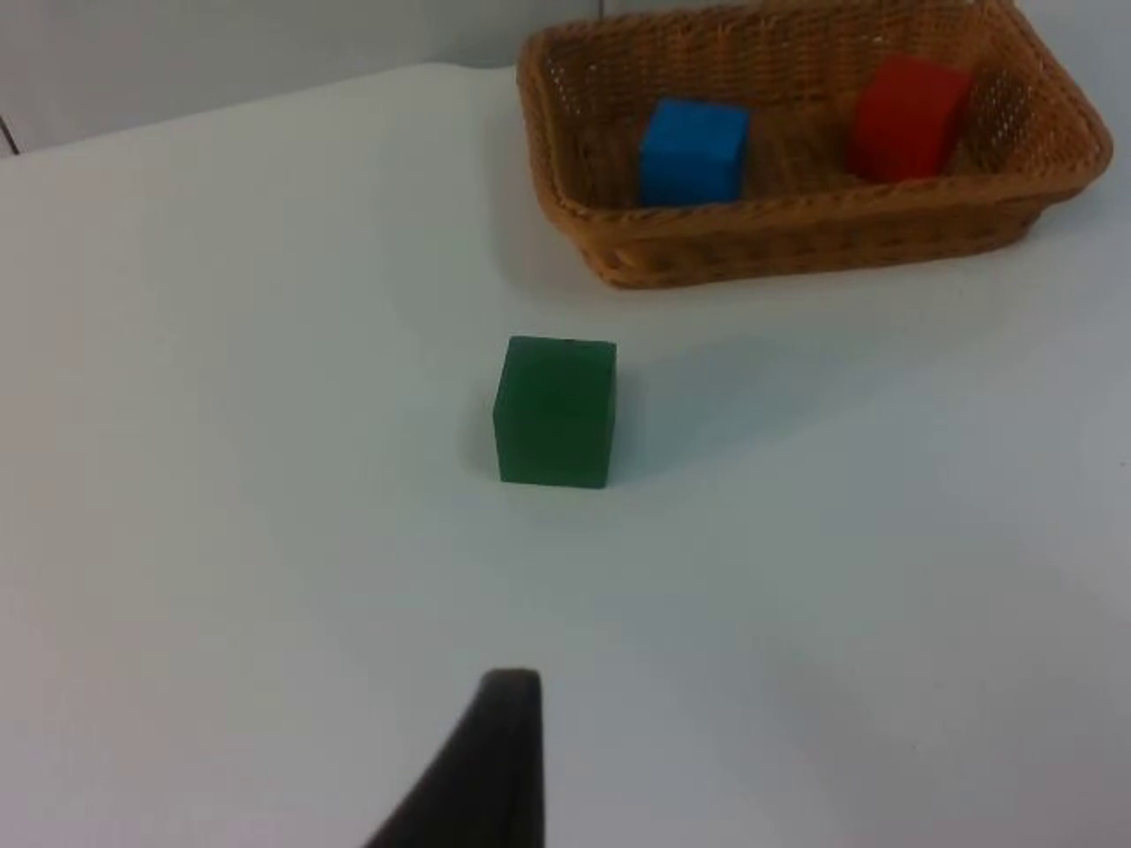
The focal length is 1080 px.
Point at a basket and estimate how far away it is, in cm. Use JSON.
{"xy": [799, 60], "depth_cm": 66.1}
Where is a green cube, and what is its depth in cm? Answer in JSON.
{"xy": [555, 401], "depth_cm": 47.0}
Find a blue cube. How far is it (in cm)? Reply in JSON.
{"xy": [693, 151], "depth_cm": 56.1}
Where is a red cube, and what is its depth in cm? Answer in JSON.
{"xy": [912, 106], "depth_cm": 58.1}
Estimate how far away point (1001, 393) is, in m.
0.532
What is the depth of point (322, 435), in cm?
52.8
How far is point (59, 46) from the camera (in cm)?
65.0
